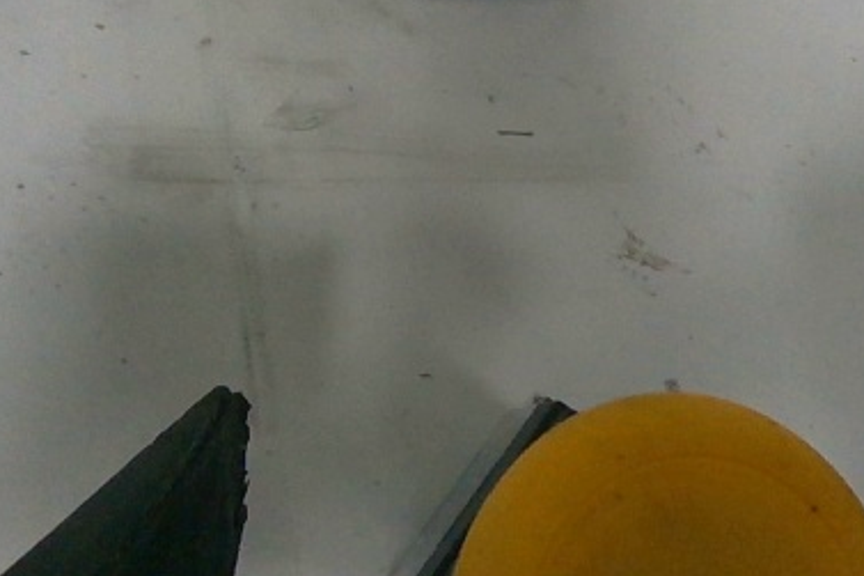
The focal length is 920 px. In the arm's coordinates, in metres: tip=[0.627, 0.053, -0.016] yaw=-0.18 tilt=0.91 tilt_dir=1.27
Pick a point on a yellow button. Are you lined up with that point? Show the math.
Yellow button: at (670, 565)
Going straight down, the gripper lands at: (502, 437)
Offset right in the picture ≈ 0.001 m
Offset up in the picture ≈ -0.017 m
Picture right, in the arm's axes = (cos(yaw), sin(yaw)) = (cos(-0.18), sin(-0.18)) = (0.984, -0.179)
Picture up, in the arm's axes = (-sin(yaw), cos(yaw)) = (0.179, 0.984)
Move = offset right * picture right + offset up * picture up = 0.001 * (0.984, -0.179) + (-0.017) * (0.179, 0.984) = (-0.002, -0.017) m
Target = tip + move = (0.627, 0.053) + (-0.002, -0.017) = (0.625, 0.036) m
Length of the move = sqrt((-0.002)^2 + (-0.017)^2) = 0.017 m
Lined up (within 0.02 m)? 0.017 < 0.02, so yes
